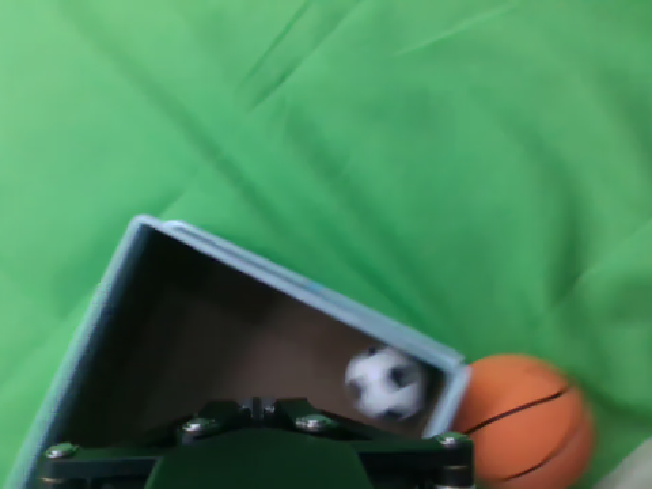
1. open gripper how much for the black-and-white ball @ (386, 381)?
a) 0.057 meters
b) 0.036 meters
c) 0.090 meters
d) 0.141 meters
b
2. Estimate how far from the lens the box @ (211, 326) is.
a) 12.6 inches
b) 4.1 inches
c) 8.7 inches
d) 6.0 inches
a
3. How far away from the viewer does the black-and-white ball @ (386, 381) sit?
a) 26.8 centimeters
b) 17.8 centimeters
a
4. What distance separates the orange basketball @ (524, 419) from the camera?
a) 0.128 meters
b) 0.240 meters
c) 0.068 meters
b
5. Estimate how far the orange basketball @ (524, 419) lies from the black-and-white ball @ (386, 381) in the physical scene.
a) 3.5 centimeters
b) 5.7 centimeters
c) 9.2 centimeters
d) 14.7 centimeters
b
